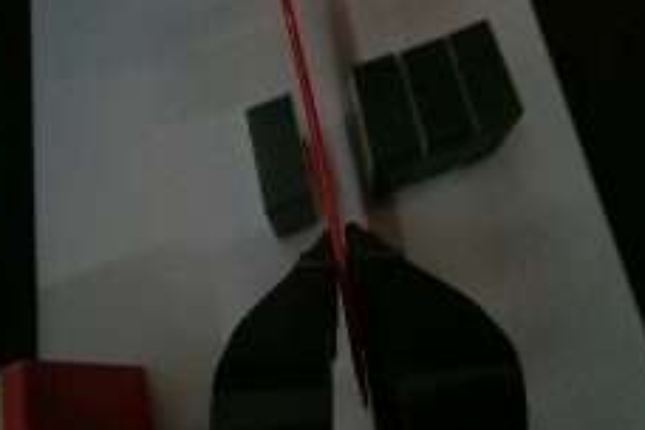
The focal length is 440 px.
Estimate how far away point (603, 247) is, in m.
0.194
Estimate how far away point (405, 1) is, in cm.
23.6
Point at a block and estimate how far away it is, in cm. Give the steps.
Pixel: (284, 173)
Edges: (259, 170), (304, 162)
Apparent size = √((304 − 259)² + (170 − 162)²) = 46 px
Actual size ≈ 1.8 cm
Distance = focal length × actual size ÷ apparent size = 440 × 1.8 ÷ 46 = 17.2 cm
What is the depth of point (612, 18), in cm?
22.6
